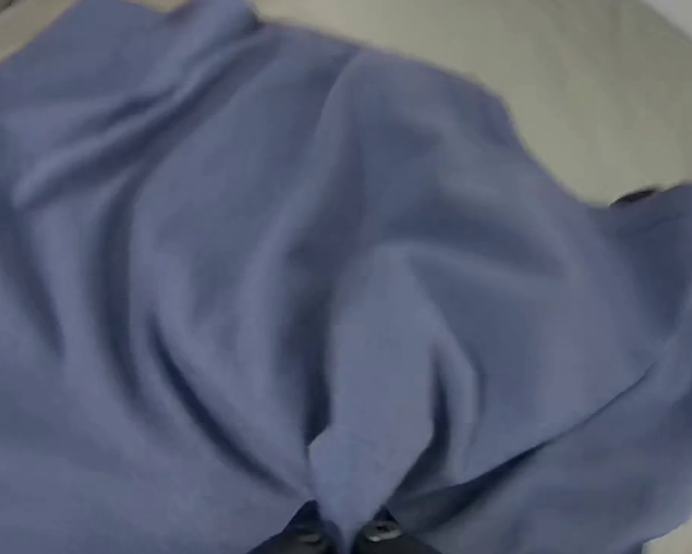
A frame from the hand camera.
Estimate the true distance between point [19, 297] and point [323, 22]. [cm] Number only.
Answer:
25.1
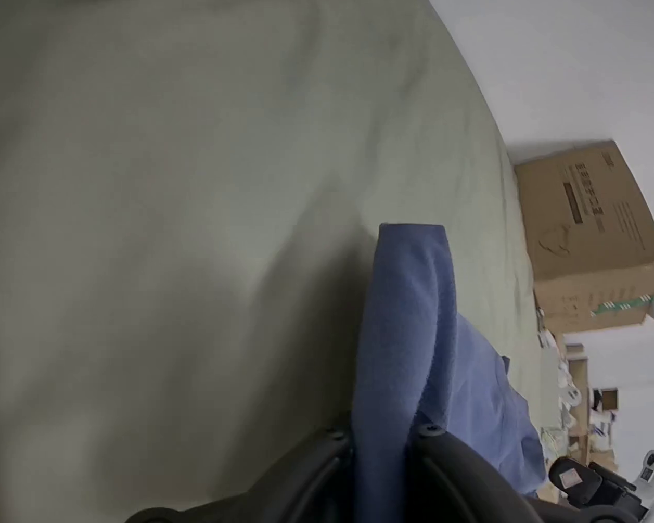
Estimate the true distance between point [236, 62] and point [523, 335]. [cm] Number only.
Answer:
65.3
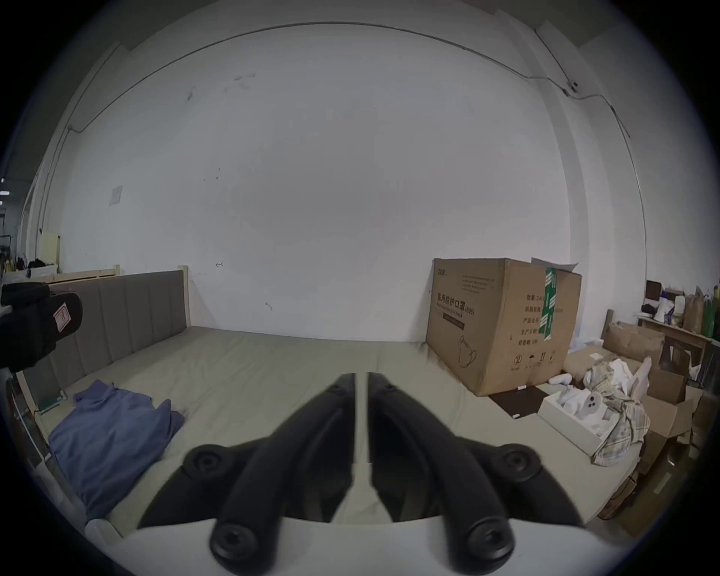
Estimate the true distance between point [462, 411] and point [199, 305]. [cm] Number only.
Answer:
146.1
